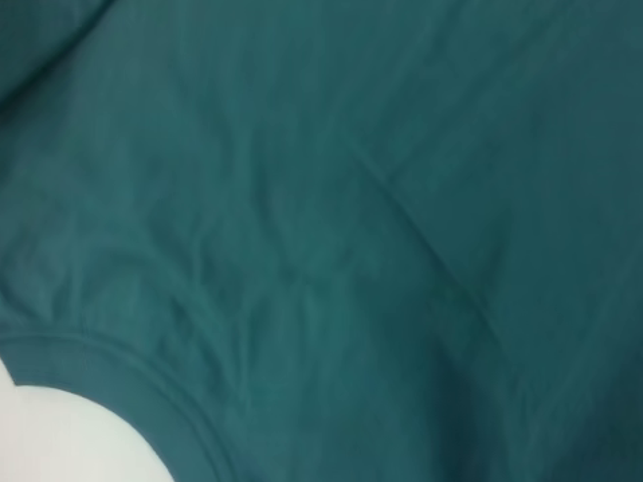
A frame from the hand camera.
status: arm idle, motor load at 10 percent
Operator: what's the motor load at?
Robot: 10 percent
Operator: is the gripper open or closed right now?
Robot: you can't tell, since no gripper is visible in the picture.
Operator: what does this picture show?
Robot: a close-up, slightly blurry view of wrinkled dark teal fabric that looks like a shirt, with its curved collar near a white area at the lower left.
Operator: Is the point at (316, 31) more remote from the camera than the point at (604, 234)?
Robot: Yes
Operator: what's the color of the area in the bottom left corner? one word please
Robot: white
